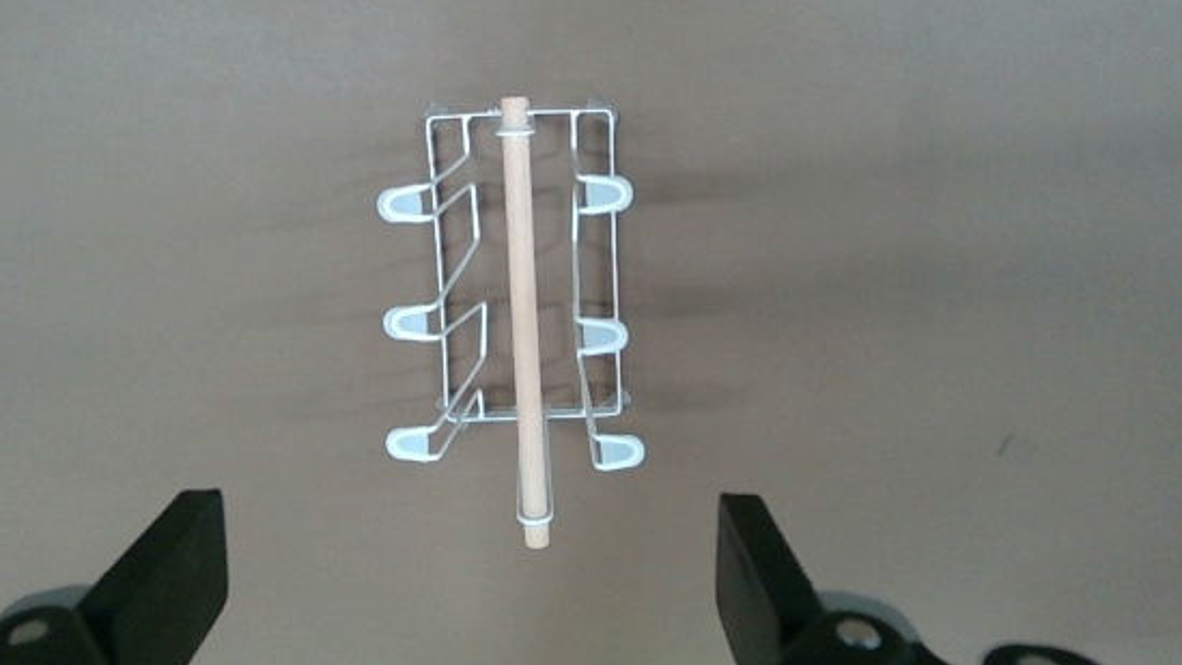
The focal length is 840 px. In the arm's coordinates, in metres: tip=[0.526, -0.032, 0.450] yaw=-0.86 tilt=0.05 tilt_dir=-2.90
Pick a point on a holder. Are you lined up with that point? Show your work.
Holder: at (513, 295)
Where the gripper would land: (515, 278)
Offset right in the image ≈ -0.001 m
Offset up in the image ≈ -0.009 m
Image right, in the arm's axes = (cos(yaw), sin(yaw)) = (cos(-0.86), sin(-0.86)) = (0.652, -0.758)
Image up, in the arm's axes = (-sin(yaw), cos(yaw)) = (0.758, 0.652)
Move = offset right * image right + offset up * image up = -0.001 * (0.652, -0.758) + (-0.009) * (0.758, 0.652) = (-0.007, -0.005) m
New position = tip + move = (0.526, -0.032) + (-0.007, -0.005) = (0.519, -0.037) m
Length of the move = sqrt((-0.007)^2 + (-0.005)^2) = 0.009 m
Lined up (within 0.02 m)? 0.009 < 0.02, so yes
